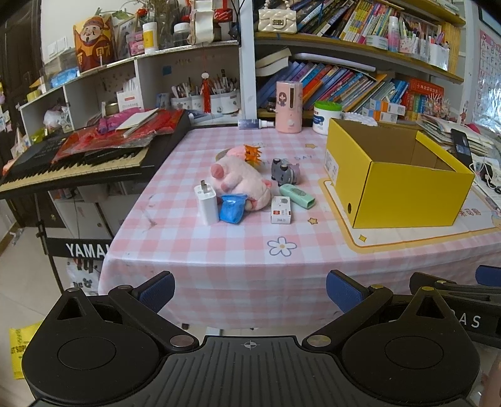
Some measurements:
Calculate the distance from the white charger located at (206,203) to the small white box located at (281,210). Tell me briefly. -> roughly 11.8 cm
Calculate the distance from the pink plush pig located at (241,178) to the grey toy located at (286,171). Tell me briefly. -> roughly 10.6 cm
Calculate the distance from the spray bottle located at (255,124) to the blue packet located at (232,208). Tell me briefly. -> roughly 48.2 cm
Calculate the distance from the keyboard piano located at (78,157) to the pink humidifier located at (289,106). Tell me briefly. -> roughly 70.2 cm
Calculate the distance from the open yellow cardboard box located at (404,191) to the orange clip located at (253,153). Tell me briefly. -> roughly 28.6 cm
